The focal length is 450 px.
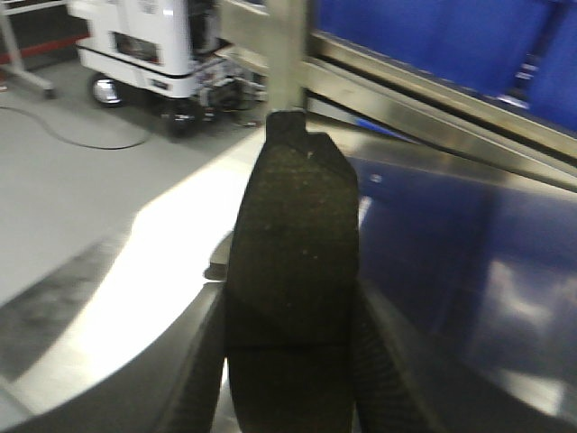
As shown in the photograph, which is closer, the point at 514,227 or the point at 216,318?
the point at 216,318

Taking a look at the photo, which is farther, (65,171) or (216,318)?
(65,171)

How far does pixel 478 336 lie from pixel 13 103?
106.42 inches

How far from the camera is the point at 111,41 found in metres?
2.059

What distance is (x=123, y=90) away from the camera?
7.752ft

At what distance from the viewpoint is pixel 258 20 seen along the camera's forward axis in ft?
2.174

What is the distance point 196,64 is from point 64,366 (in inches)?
76.44

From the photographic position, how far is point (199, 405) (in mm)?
81

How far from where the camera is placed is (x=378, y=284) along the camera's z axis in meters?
0.422

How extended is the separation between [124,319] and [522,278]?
1.198ft

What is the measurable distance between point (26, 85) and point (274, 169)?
9.749 feet

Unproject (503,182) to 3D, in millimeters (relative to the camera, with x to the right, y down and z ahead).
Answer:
(273, -25, 566)

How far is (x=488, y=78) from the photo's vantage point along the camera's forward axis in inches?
26.80

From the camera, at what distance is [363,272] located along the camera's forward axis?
427mm

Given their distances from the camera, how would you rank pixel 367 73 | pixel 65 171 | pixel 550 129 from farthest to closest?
pixel 65 171
pixel 367 73
pixel 550 129

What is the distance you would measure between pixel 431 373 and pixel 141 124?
93.72 inches

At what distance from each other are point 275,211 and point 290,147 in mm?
17

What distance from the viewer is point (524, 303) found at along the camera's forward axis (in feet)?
1.336

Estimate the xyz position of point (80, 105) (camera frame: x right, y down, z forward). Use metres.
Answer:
(-1.122, -0.528, 2.437)

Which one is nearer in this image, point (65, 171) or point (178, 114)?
point (65, 171)

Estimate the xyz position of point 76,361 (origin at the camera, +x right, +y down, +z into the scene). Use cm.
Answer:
(-15.5, 11.7, 33.0)

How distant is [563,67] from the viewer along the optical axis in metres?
0.590

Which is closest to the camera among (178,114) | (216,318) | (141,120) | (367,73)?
(216,318)
